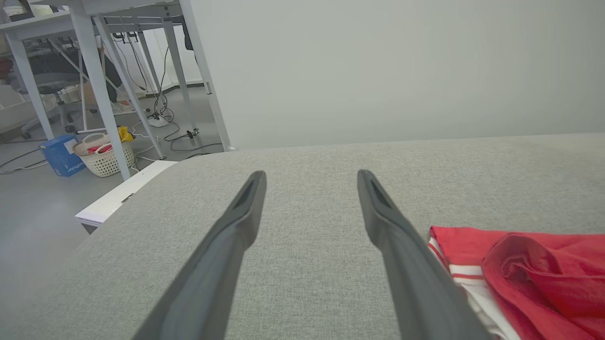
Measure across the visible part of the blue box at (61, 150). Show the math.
True size ≈ 23.4 cm
Edge pixels: (56, 137), (71, 175)
Size in the image = sqrt((71 - 56)^2 + (175 - 137)^2) = 41 px
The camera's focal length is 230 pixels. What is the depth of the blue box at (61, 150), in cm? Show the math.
Distance = focal length * true size / size in the image = 230 * 23.4 / 41 = 131.3 cm
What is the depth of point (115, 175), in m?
1.279
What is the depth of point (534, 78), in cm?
53.5
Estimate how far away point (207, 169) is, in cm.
42.9
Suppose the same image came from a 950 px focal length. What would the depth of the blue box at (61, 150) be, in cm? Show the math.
Distance = focal length * true size / size in the image = 950 * 23.4 / 41 = 542.2 cm
